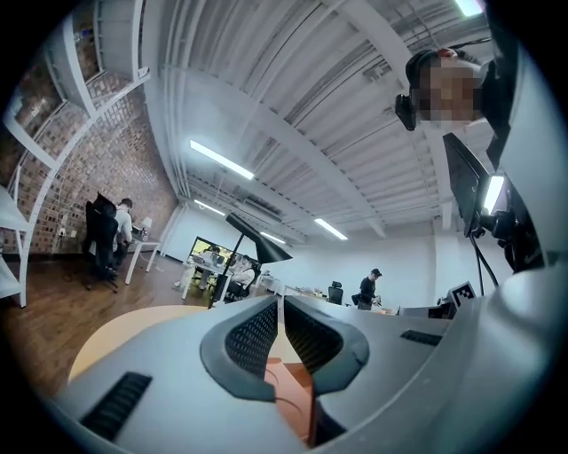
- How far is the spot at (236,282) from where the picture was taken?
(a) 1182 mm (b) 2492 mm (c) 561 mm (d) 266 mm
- b
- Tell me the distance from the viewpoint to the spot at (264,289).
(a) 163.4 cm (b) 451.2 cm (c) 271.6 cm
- b
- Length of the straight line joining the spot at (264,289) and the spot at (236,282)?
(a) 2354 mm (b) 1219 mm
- a
